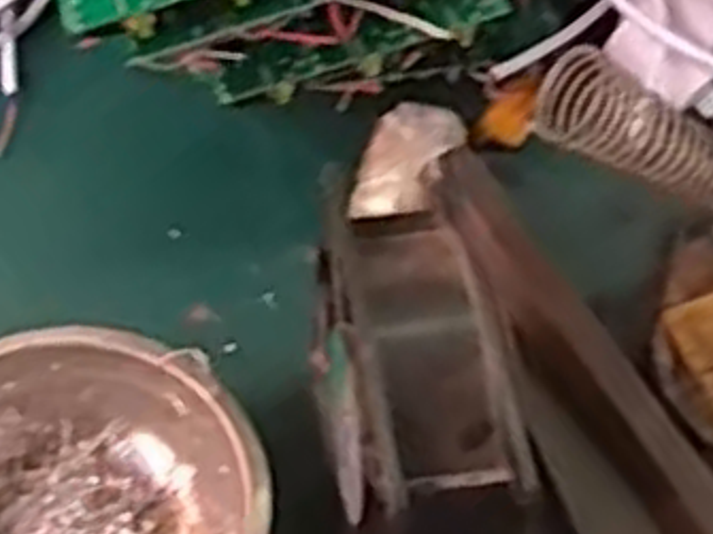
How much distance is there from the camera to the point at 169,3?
46.1cm

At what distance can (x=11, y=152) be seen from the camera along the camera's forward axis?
541 mm

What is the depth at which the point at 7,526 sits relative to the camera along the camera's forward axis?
17.97 inches

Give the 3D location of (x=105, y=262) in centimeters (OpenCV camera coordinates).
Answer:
(-9.6, -0.2, 51.8)

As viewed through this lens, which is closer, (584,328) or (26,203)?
(584,328)

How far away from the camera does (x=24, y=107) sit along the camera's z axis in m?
0.55

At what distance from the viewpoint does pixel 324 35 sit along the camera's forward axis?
498 millimetres

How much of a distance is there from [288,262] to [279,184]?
43 mm

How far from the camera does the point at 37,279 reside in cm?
51.0

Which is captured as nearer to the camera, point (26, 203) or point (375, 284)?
point (375, 284)

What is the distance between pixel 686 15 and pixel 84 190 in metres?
0.27

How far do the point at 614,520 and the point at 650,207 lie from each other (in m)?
0.14

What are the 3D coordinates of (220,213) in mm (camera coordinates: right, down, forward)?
(-54, -21, 536)

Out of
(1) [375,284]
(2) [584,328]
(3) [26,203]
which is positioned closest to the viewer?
(1) [375,284]

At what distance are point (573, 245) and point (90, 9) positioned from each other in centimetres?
20.8

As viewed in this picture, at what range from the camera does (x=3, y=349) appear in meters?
0.45

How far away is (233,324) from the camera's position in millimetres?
512

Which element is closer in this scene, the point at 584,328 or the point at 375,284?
the point at 375,284

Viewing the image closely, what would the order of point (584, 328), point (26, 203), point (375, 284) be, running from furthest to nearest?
point (26, 203), point (584, 328), point (375, 284)

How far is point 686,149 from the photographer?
506 mm

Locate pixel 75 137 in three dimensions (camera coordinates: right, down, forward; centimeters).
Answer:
(-11.4, -5.3, 54.8)

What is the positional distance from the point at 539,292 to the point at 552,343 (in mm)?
19

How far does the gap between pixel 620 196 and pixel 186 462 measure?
0.667 feet
